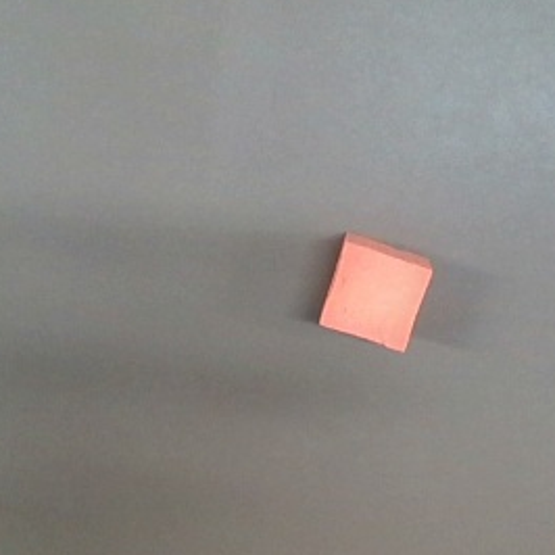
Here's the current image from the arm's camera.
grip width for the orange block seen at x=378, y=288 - 6.2 centimetres
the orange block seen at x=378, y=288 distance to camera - 54.4 centimetres
